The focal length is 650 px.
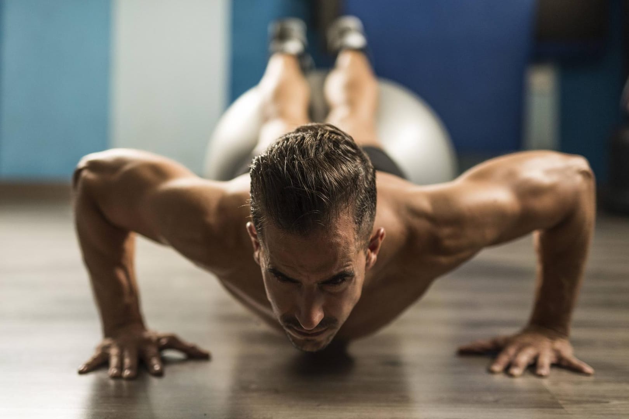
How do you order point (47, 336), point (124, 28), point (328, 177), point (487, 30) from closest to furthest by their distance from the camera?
point (328, 177), point (47, 336), point (487, 30), point (124, 28)

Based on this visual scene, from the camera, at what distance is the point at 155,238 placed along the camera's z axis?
1306mm

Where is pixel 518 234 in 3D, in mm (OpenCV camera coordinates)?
(401, 49, 1278)

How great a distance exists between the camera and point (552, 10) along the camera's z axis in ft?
12.5

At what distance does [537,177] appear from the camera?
4.12 feet

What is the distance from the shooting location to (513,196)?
124cm

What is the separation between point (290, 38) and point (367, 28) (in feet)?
2.64

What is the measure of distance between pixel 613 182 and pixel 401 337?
8.95 ft

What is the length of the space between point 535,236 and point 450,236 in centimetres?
31

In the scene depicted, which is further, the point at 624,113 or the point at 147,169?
the point at 624,113

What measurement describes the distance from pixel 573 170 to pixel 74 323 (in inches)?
47.3

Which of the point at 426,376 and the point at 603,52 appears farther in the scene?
the point at 603,52

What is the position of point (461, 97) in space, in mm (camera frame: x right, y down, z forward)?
(785, -599, 3461)

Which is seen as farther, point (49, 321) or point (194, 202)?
point (49, 321)

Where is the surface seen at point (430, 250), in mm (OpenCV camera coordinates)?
(219, 78, 1229)

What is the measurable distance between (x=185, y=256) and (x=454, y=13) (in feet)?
8.64

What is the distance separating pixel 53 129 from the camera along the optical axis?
13.9 ft

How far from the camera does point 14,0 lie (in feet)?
13.5

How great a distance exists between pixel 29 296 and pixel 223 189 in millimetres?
903

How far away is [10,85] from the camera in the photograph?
422 cm

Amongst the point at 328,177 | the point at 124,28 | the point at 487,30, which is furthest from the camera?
the point at 124,28

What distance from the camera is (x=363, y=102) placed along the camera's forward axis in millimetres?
2391

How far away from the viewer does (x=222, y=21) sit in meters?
4.11
